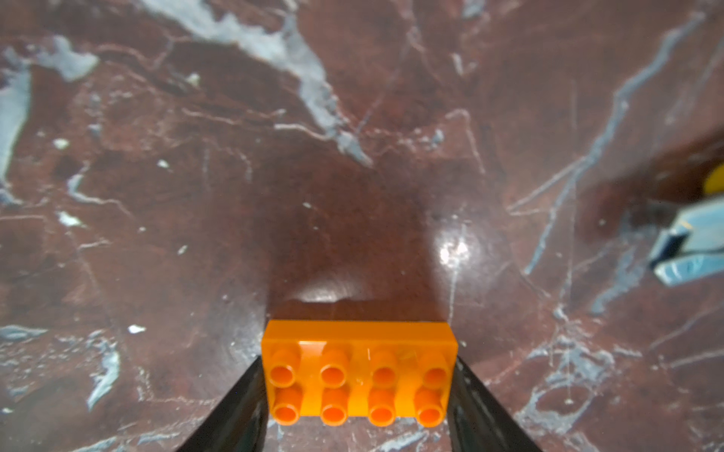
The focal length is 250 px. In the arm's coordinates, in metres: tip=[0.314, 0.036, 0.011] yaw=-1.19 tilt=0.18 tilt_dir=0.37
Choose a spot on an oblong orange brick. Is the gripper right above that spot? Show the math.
Oblong orange brick: at (359, 375)
Where the gripper would land: (357, 366)
Offset right in the image: about 0.001 m
Offset up in the image: about 0.004 m
Image right, in the arm's axes = (cos(yaw), sin(yaw)) = (cos(-1.19), sin(-1.19)) = (0.372, -0.928)
Image up, in the arm's axes = (-sin(yaw), cos(yaw)) = (0.928, 0.372)
Move = offset right * image right + offset up * image up = 0.001 * (0.372, -0.928) + 0.004 * (0.928, 0.372) = (0.004, 0.001) m
Target = tip + move = (0.314, 0.036) + (0.004, 0.001) = (0.318, 0.037) m
Distance to move = sqrt(0.004^2 + 0.001^2) = 0.004 m
Lined up (within 0.02 m)? 0.004 < 0.02, so yes
